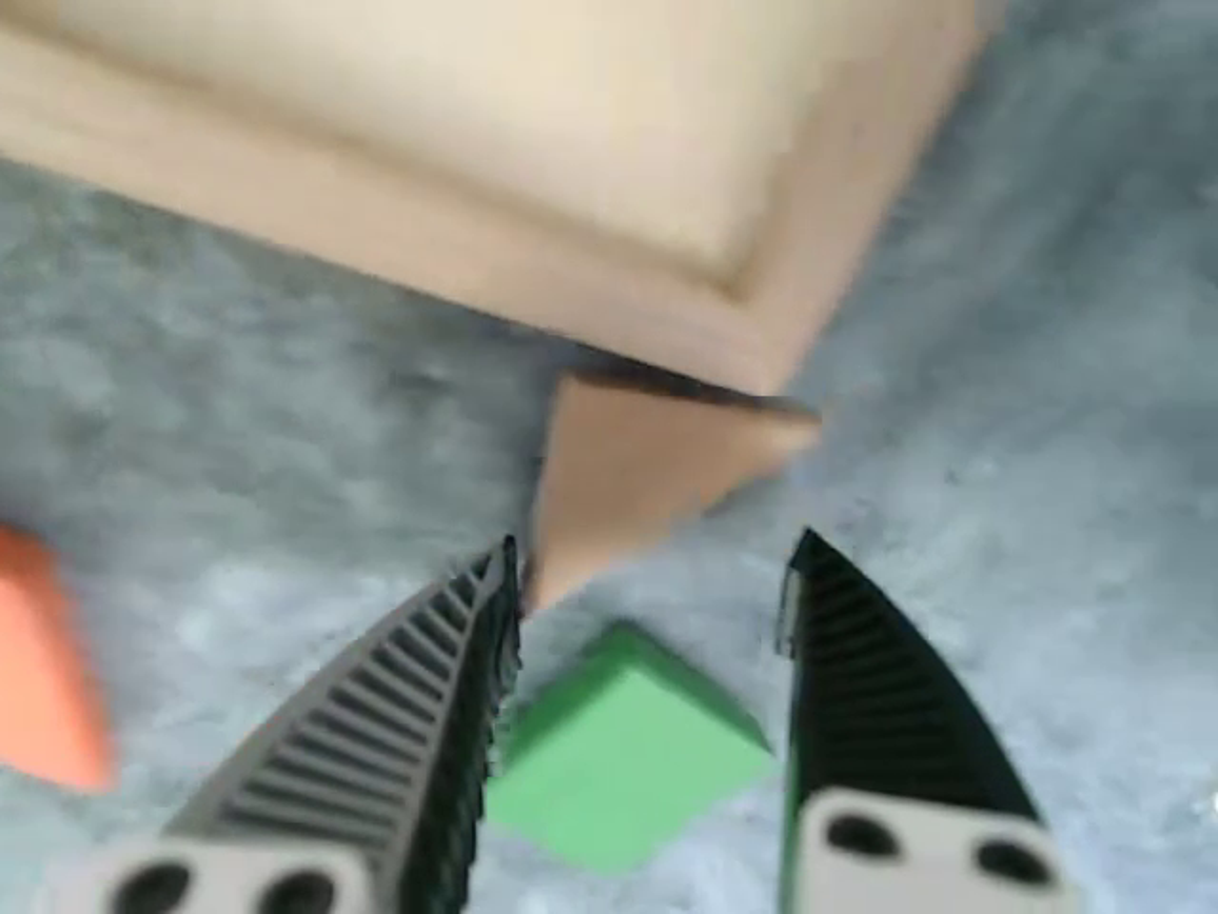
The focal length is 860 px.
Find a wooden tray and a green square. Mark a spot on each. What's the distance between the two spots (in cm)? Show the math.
Wooden tray: pixel (569, 172), depth ≈ 10.5 cm
Green square: pixel (621, 753), depth ≈ 13.6 cm
Gap across the image ≈ 8.2 cm
Depth gap = 13.6 - 10.5 = 3.1 cm
Total distance = √(gap across the image² + depth gap²) = √(8.2² + 3.1²) = 8.8 cm
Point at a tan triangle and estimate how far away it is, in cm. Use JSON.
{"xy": [648, 467], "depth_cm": 11.8}
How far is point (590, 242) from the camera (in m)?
0.107
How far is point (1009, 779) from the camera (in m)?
0.083
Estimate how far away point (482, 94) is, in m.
0.100
